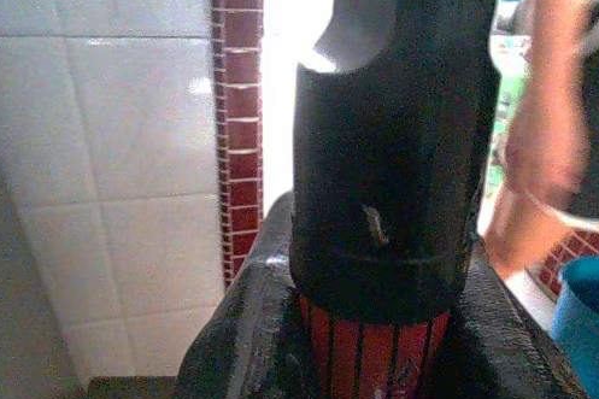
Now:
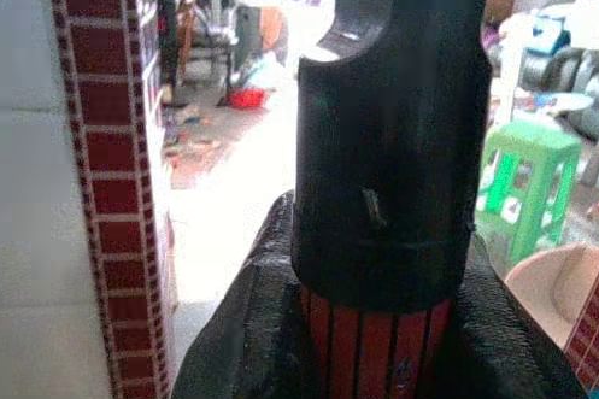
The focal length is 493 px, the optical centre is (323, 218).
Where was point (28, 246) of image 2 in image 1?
[174, 145]
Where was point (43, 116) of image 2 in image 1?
[193, 41]
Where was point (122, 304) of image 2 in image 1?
[239, 191]
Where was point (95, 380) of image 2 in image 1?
[212, 256]
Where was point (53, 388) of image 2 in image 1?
[179, 265]
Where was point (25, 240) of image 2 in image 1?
[172, 140]
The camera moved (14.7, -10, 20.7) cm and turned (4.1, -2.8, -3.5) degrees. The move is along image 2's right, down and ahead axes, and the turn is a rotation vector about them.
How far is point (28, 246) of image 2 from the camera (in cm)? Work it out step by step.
Match in image 1: (174, 145)
Lens distortion: small
With the camera's turn undone = (174, 145) rotated by (-4.1, 2.8, 3.5) degrees = (205, 173)
Parallax in x = 205 − 28 = 177 px
Pixels from centre = 205 − 323 = -118 px
Depth = (focal length × move right − pixels from centre × move ahead) ÷ parallax = (493 × 14.7 − (-118) × 20.7) ÷ 177 = (7247.1 − (-2442.6)) ÷ 177 = 9689.7 ÷ 177 = 54.7 cm
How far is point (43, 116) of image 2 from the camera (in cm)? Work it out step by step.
Match in image 1: (193, 41)
Lens distortion: small
With the camera's turn undone = (193, 41) rotated by (-4.1, 2.8, 3.5) degrees = (231, 75)
Parallax in x = 231 − 43 = 188 px
Pixels from centre = 231 − 323 = -92 px
Depth = (focal length × move right − pixels from centre × move ahead) ÷ parallax = (493 × 14.7 − (-92) × 20.7) ÷ 188 = (7247.1 − (-1904.4)) ÷ 188 = 9151.5 ÷ 188 = 48.7 cm
